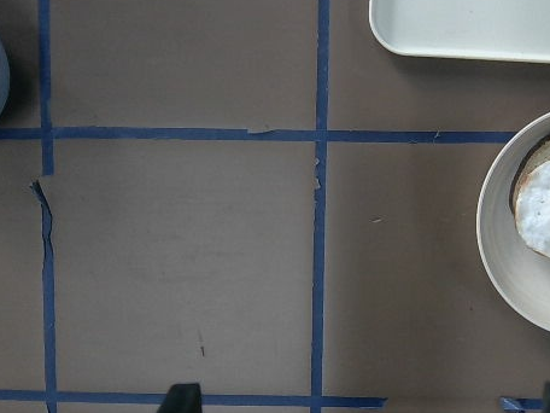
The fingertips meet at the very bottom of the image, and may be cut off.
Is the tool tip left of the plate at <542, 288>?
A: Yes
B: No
A: Yes

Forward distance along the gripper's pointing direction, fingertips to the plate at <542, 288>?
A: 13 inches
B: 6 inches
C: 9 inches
A: 13 inches

